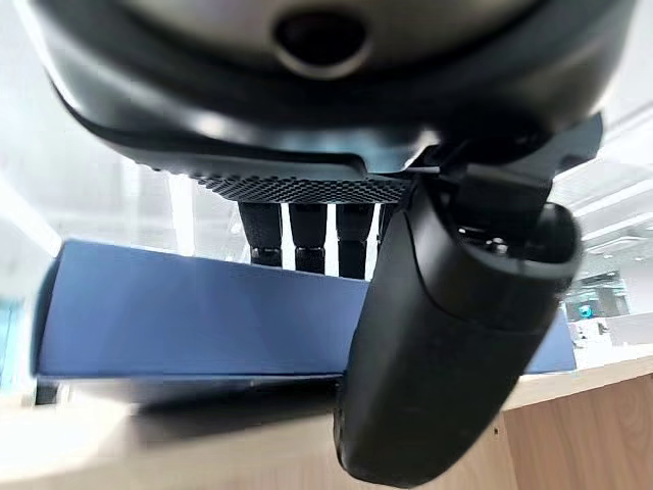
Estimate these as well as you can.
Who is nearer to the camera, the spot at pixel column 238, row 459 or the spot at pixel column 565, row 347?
The spot at pixel column 238, row 459.

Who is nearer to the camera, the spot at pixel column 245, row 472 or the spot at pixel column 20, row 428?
The spot at pixel column 245, row 472.

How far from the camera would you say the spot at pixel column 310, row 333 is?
Approximately 10.1 centimeters.

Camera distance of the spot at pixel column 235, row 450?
Approximately 9.4 centimeters.

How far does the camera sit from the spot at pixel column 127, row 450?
Approximately 8.7 centimeters.

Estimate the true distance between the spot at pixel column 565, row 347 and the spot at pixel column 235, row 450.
Approximately 17.2 centimeters.

